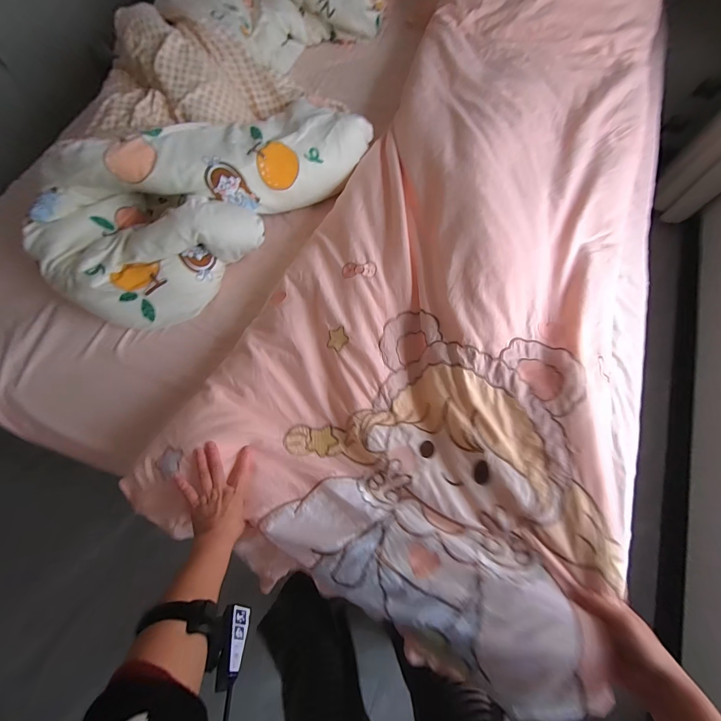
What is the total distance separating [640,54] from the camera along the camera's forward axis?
88.7 cm

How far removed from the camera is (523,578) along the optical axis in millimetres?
398

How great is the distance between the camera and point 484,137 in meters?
0.738

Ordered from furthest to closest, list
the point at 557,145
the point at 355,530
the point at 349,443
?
the point at 557,145 → the point at 349,443 → the point at 355,530

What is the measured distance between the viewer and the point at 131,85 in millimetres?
767

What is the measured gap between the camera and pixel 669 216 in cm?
128.3

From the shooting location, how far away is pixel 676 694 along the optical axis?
0.307 metres

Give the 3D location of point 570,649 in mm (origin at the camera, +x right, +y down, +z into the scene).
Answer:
(232, 319, 359)

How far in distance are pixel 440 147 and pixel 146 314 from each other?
73.8 centimetres

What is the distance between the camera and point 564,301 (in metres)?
0.634

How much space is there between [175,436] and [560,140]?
106.3 cm

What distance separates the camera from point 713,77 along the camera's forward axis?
116.8 centimetres

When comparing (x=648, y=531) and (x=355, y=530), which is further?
(x=648, y=531)

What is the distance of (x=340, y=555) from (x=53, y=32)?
1.844m

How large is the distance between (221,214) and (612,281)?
83.5 centimetres

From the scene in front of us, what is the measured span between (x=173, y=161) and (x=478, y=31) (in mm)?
932

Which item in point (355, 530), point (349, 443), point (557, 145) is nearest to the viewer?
point (355, 530)

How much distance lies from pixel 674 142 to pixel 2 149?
247.3cm

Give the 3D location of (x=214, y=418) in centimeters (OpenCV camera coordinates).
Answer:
(-24.6, 9.8, 54.8)

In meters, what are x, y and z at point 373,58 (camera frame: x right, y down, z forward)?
(0.042, -0.976, 1.055)

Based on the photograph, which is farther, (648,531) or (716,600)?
(648,531)

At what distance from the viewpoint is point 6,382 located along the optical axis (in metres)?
0.600

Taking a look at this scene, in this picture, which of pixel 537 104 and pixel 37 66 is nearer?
pixel 537 104
